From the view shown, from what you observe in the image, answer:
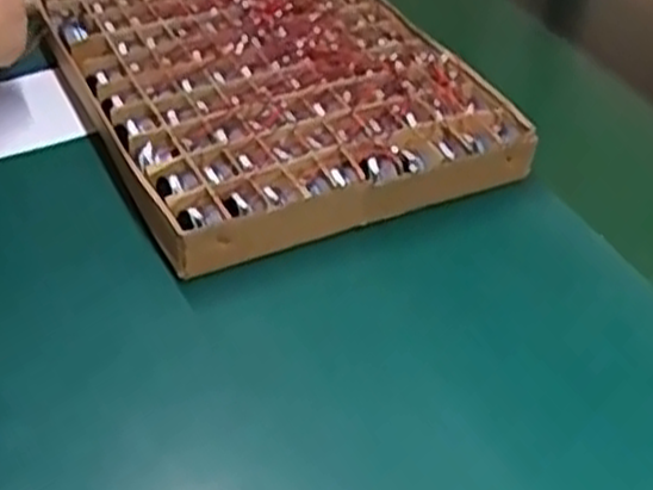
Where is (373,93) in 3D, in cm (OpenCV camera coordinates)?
(3.8, -12.2, 75.5)

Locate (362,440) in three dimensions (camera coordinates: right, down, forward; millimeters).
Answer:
(21, 110, 531)

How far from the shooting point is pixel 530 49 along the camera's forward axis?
1.330 metres

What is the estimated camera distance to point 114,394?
0.561 m

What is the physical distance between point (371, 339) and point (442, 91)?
264mm

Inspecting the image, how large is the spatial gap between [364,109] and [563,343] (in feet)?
0.851

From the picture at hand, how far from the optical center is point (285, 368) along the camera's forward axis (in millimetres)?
571

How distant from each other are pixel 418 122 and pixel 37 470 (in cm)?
37.9

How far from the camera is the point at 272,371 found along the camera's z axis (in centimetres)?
57.0

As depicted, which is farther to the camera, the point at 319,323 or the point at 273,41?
the point at 273,41

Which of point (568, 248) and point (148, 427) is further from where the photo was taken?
point (568, 248)

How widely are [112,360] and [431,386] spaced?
19.5 centimetres

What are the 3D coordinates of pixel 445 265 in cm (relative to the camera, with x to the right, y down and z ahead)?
(7.9, 1.4, 62.8)

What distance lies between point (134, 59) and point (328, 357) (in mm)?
357

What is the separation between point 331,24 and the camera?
85.6cm

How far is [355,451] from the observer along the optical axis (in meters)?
0.526

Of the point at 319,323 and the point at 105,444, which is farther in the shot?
the point at 319,323

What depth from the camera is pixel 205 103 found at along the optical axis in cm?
74.1

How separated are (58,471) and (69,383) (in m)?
0.058

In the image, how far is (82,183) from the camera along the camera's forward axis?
69.6 centimetres

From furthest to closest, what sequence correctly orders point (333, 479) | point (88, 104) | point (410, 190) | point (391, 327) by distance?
point (88, 104)
point (410, 190)
point (391, 327)
point (333, 479)

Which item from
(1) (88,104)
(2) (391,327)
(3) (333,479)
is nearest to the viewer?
(3) (333,479)

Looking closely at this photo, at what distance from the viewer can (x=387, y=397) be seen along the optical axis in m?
0.552
